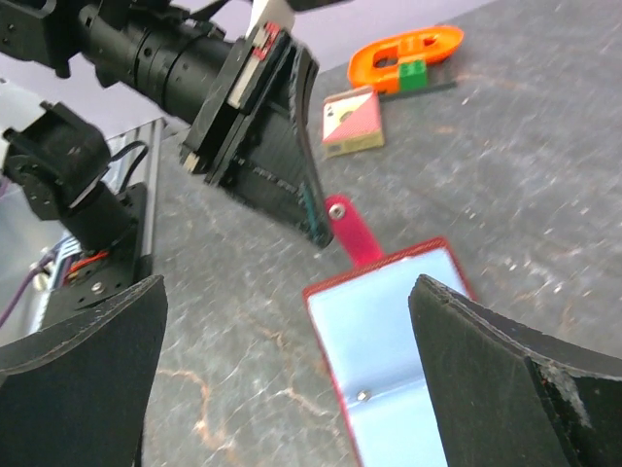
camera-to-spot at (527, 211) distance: 335 mm
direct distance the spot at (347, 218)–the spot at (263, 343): 119 mm
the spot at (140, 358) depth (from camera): 119 mm
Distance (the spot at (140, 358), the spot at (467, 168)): 346 mm
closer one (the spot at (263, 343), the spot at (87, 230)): the spot at (263, 343)
